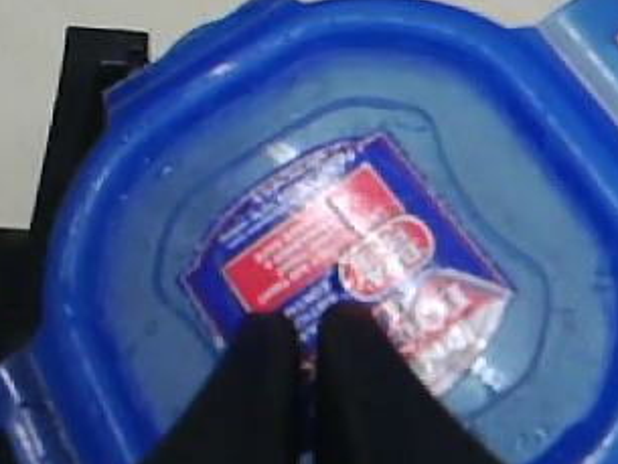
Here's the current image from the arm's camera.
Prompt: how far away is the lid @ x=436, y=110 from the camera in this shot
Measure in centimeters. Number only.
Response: 13.6

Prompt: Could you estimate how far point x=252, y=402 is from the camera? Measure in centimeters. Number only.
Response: 9.3

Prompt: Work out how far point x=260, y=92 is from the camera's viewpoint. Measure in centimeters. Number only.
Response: 14.1

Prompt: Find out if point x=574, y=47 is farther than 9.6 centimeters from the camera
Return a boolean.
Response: true

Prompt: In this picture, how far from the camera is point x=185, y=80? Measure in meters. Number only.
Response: 0.142

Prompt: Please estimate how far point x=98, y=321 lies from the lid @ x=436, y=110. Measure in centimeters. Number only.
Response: 5.5

